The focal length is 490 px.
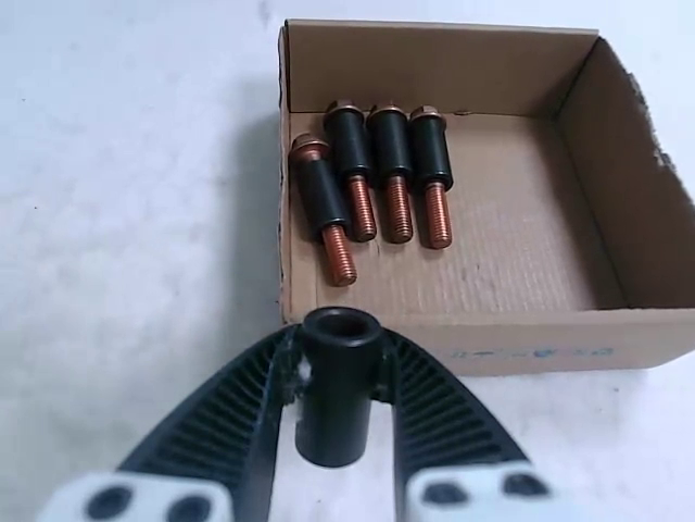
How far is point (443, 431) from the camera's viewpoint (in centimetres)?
9.1

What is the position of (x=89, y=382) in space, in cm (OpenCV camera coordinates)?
(-9.8, 4.4, 18.0)

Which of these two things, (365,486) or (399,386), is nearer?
(399,386)

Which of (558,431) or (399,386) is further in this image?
(558,431)

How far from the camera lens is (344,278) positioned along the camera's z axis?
0.657ft

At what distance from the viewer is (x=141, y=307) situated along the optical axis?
7.74 inches

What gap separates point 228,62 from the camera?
10.72 inches

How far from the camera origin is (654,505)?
173 mm

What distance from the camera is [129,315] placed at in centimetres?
19.4

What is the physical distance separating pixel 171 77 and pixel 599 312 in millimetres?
236

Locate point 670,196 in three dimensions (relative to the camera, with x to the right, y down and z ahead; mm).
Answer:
(123, -26, 194)

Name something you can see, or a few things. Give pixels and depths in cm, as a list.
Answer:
- black sleeve (338, 404): 12.1 cm
- cardboard box (434, 57): 23.2 cm

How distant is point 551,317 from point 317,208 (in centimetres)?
10.5

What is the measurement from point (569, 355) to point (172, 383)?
0.15 meters

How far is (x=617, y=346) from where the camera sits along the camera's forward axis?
0.17m

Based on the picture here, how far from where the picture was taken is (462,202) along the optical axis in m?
0.23

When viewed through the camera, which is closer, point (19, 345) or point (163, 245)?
point (19, 345)

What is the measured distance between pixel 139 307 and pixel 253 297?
0.147ft
